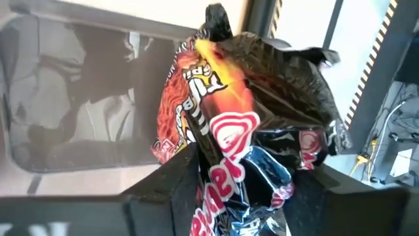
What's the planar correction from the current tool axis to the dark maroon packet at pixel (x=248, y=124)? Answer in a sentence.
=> To point right at the dark maroon packet at pixel (x=248, y=124), I need to shift 0.4 cm right and 2.5 cm up.
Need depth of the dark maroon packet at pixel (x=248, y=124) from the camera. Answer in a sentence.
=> The distance between the lens and the dark maroon packet at pixel (x=248, y=124) is 7.9 cm.
